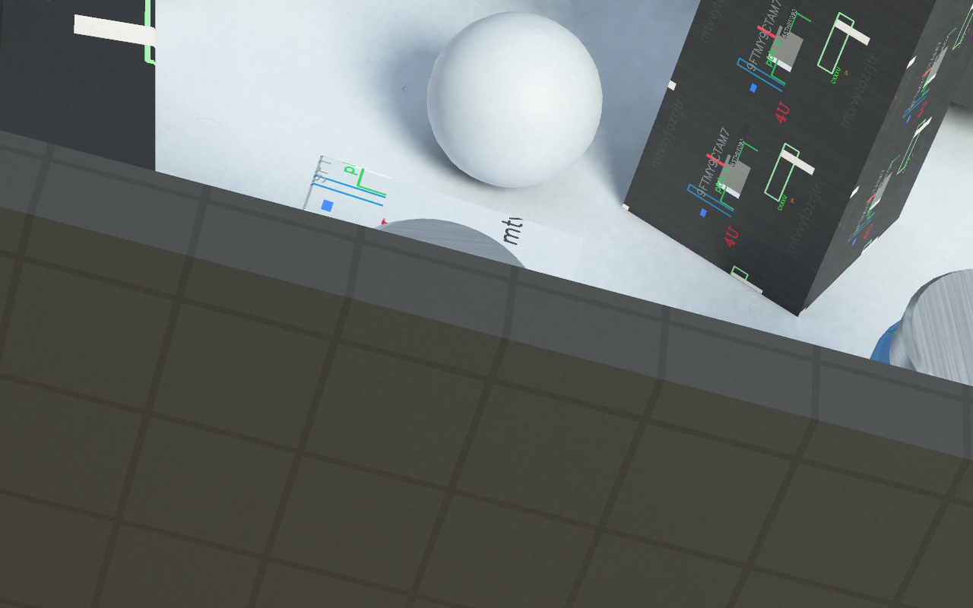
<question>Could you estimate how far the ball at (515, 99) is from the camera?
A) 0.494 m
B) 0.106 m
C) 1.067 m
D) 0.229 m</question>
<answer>C</answer>
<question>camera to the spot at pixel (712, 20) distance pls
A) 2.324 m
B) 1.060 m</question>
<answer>B</answer>
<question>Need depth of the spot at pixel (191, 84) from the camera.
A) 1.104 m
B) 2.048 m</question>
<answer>A</answer>
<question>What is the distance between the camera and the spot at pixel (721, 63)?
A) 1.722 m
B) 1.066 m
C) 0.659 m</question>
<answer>B</answer>
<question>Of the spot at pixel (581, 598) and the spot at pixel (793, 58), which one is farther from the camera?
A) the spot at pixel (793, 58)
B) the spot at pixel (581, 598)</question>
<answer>A</answer>
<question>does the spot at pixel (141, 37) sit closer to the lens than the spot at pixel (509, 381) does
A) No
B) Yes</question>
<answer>A</answer>
